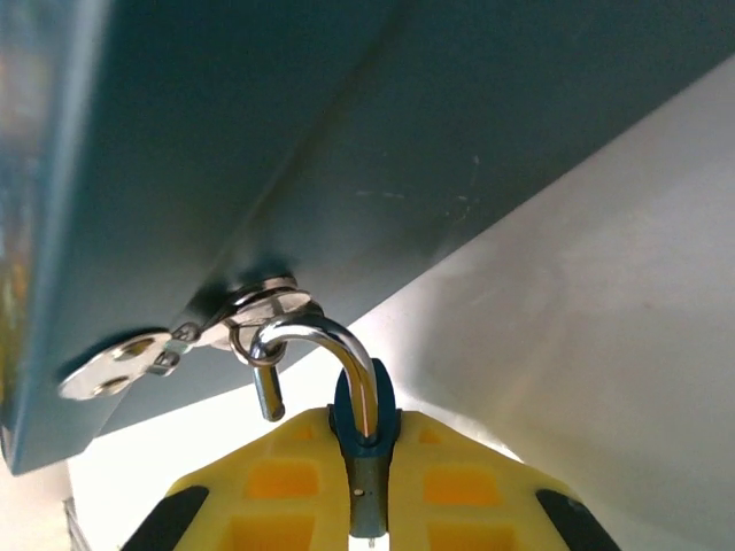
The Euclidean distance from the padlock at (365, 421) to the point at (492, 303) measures 0.04 m.
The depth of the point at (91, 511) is 0.48 m.
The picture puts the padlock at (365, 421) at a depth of 0.08 m.
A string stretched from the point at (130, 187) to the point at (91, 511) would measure 0.57 m.
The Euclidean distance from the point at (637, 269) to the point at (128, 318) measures 0.08 m.
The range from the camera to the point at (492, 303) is 0.09 m.
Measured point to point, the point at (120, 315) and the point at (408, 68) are 0.05 m apart.
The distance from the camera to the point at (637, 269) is 0.07 m.
